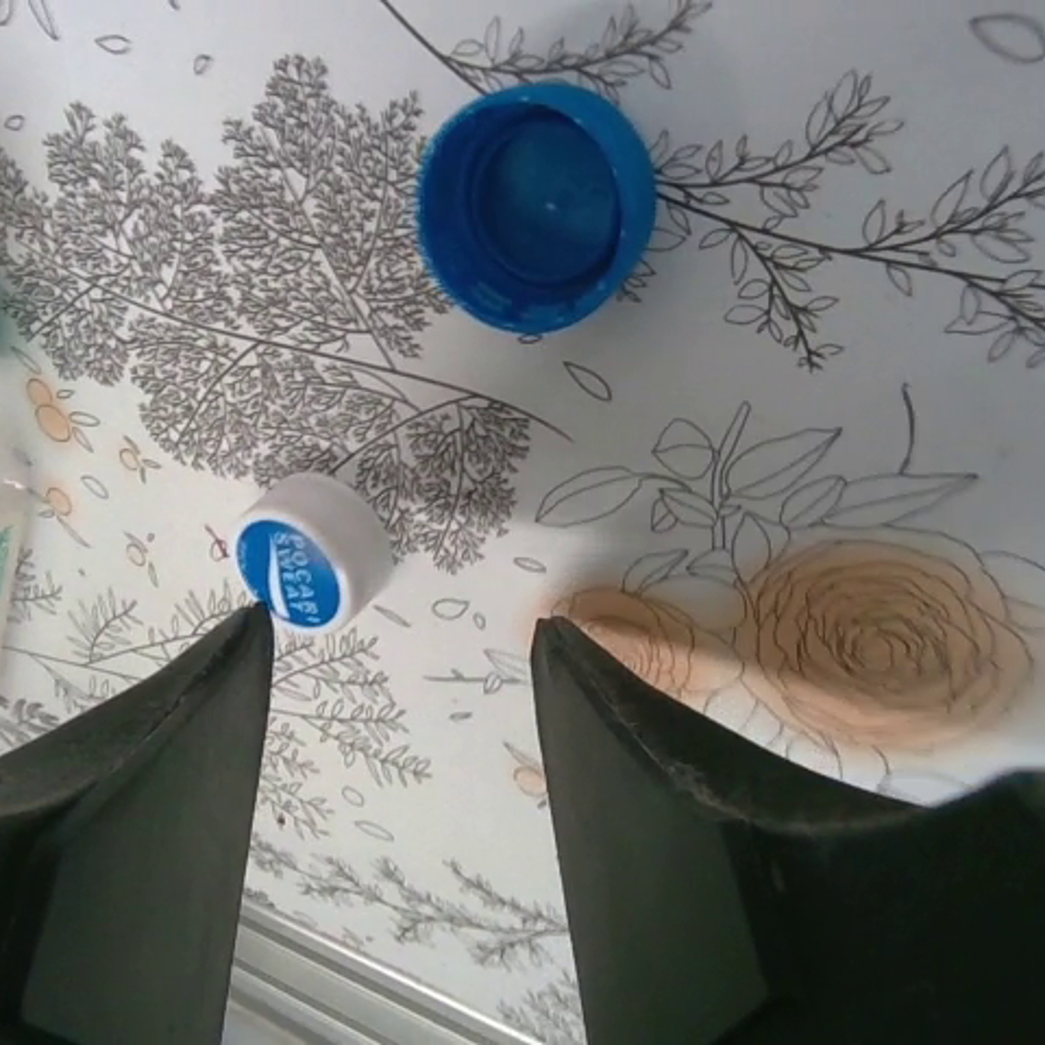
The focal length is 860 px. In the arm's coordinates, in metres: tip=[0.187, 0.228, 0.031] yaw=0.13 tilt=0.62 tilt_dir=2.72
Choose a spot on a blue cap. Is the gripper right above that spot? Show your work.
Blue cap: pixel (536, 207)
Spot straight below the gripper: (457, 572)
Offset right in the picture ≈ 0.012 m
Offset up in the picture ≈ 0.069 m
Picture right, in the arm's axes = (cos(yaw), sin(yaw)) = (cos(0.13), sin(0.13)) = (0.992, 0.130)
Picture up, in the arm's axes = (-sin(yaw), cos(yaw)) = (-0.130, 0.992)
Move = offset right × picture right + offset up × picture up = 0.012 × (0.992, 0.130) + 0.069 × (-0.130, 0.992) = (0.003, 0.070) m
New position = tip + move = (0.187, 0.228) + (0.003, 0.070) = (0.190, 0.298) m
Distance to move = √(0.003² + 0.070²) = 0.070 m
Lined up (within 0.02 m)? 0.070 ≥ 0.02, so no
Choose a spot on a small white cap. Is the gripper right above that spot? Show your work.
Small white cap: pixel (308, 551)
Spot straight below the gripper: (457, 572)
Offset right in the picture ≈ -0.023 m
Offset up in the picture ≈ 0.005 m
Picture right, in the arm's axes = (cos(yaw), sin(yaw)) = (cos(0.13), sin(0.13)) = (0.992, 0.130)
Picture up, in the arm's axes = (-sin(yaw), cos(yaw)) = (-0.130, 0.992)
Move = offset right × picture right + offset up × picture up = -0.023 × (0.992, 0.130) + 0.005 × (-0.130, 0.992) = (-0.023, 0.002) m
New position = tip + move = (0.187, 0.228) + (-0.023, 0.002) = (0.164, 0.230) m
Distance to move = √((-0.023)² + 0.002²) = 0.023 m
Lined up (within 0.02 m)? 0.023 ≥ 0.02, so no
